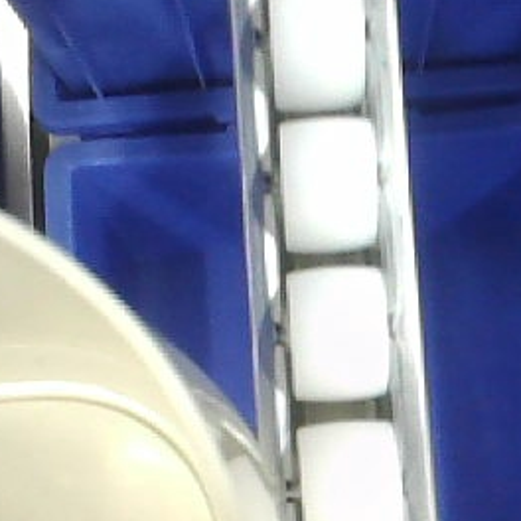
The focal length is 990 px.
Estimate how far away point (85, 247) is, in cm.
62.5
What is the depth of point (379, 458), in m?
0.21
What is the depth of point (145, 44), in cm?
53.8
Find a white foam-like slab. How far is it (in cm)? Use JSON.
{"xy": [340, 334], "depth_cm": 21.5}
